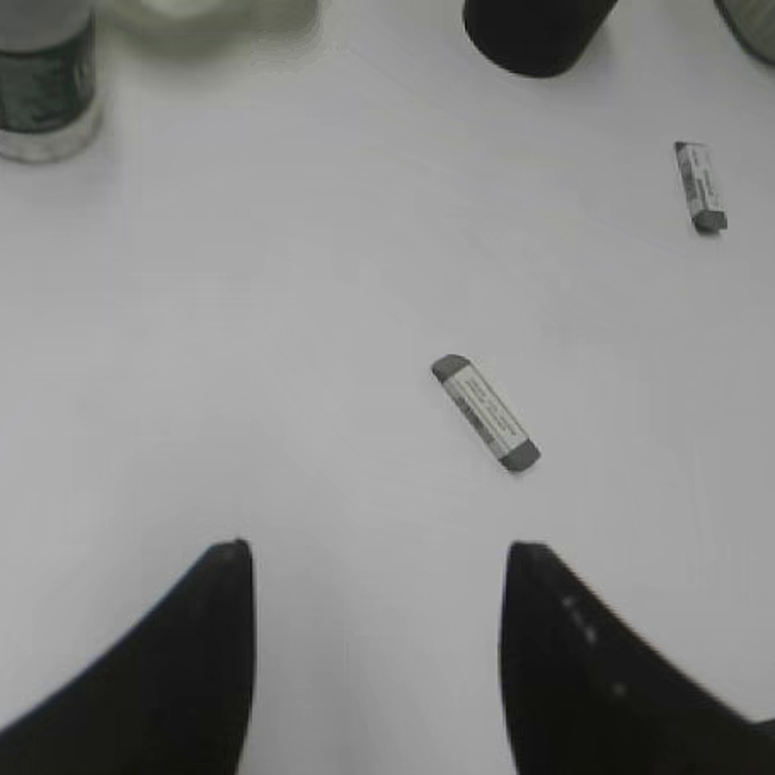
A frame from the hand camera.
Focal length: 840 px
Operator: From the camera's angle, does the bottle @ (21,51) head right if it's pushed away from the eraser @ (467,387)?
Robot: no
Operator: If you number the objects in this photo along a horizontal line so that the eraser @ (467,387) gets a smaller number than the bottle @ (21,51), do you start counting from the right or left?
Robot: right
